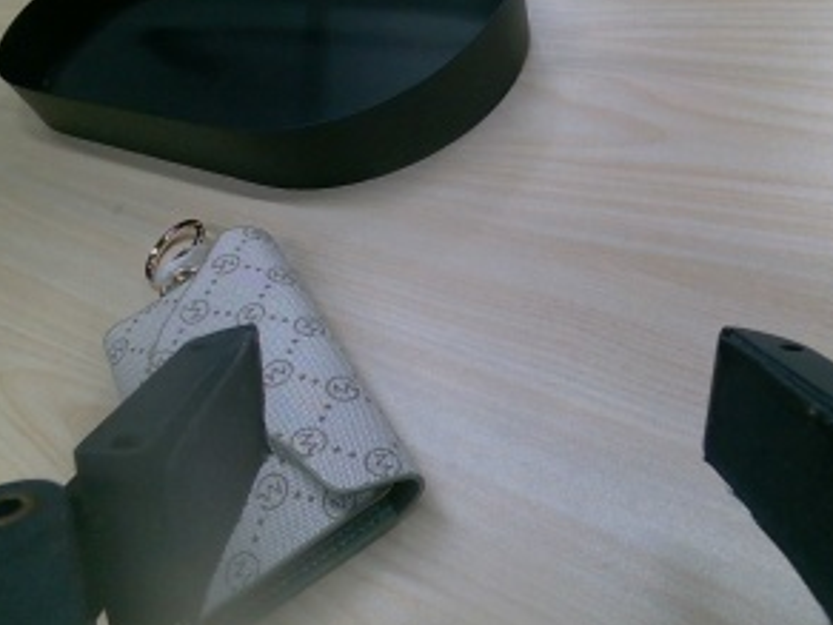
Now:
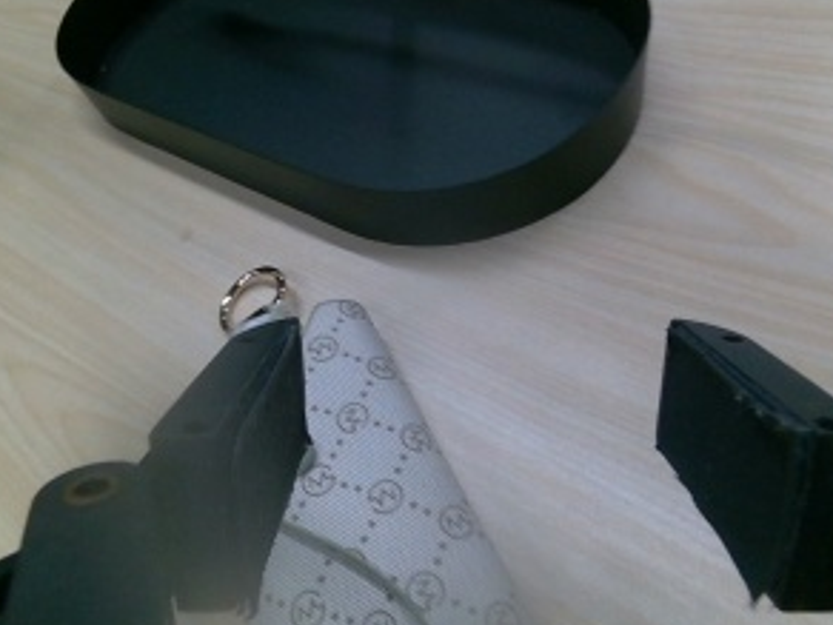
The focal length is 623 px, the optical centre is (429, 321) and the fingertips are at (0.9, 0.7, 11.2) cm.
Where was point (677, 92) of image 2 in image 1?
[560, 33]
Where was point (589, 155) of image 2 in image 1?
[478, 81]
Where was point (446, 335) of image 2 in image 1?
[352, 256]
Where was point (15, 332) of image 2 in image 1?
out of view
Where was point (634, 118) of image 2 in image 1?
[522, 55]
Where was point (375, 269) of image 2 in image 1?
[287, 212]
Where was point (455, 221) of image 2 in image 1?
[357, 155]
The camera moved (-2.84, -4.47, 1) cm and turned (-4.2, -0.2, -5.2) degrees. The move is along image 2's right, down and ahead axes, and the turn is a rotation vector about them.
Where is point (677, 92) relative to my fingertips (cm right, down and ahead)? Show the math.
Same point in image 1: (560, 33)
Lens distortion: small
Without the rotation = (560, 33) rotated by (4.2, 0.2, 5.2) degrees = (596, -11)
Disparity in y = -11 - 92 = -103 px
Pixels from centre = -11 - 321 = -332 px
Depth = (focal length × move down - pixels from centre × move ahead) / disparity = (623 × (-4.47) - (-332) × 1) / (-103) = (-2784.81 - (-332)) / (-103) = -2452.81 / (-103) = 23.8 cm
Right of the camera = (x - centre x) × depth / focal length = (677 - 429) × 23.8 / 623 = 9.5 cm
Down from the camera = (y - centre y) × depth / focal length = (92 - 321) × 23.8 / 623 = -8.7 cm
From the fingertips = (right, down, depth) - fingertips = (9.5, -8.7, 23.8) - (0.9, 0.7, 11.2) = (8.6, -9.4, 12.6) cm
Is that point where the fingertips would close? no
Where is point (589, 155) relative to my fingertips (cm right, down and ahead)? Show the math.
Same point in image 1: (478, 81)
Lens distortion: small
Without the rotation = (478, 81) rotated by (4.2, 0.2, 5.2) degrees = (506, 33)
Disparity in y = 33 - 155 = -122 px
Pixels from centre = 33 - 321 = -288 px
Depth = (focal length × move down - pixels from centre × move ahead) / disparity = (623 × (-4.47) - (-288) × 1) / (-122) = (-2784.81 - (-288)) / (-122) = -2496.81 / (-122) = 20.5 cm
Right of the camera = (x - centre x) × depth / focal length = (589 - 429) × 20.5 / 623 = 5.3 cm
Down from the camera = (y - centre y) × depth / focal length = (155 - 321) × 20.5 / 623 = -5.5 cm
From the fingertips = (right, down, depth) - fingertips = (5.3, -5.5, 20.5) - (0.9, 0.7, 11.2) = (4.4, -6.2, 9.3) cm
Is that point where the fingertips would close? no
